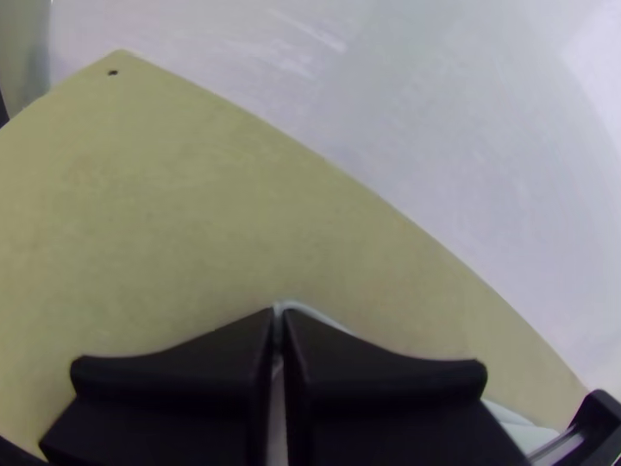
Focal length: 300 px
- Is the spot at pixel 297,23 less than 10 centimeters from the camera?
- nope
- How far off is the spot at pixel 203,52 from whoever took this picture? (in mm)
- 268 millimeters
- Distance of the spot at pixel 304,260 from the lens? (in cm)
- 13.0 centimeters
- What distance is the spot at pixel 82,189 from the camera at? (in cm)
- 9.9 centimeters
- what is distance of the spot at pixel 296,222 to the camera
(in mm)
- 138 millimeters
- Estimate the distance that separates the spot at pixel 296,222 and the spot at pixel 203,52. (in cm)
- 25.8 centimeters
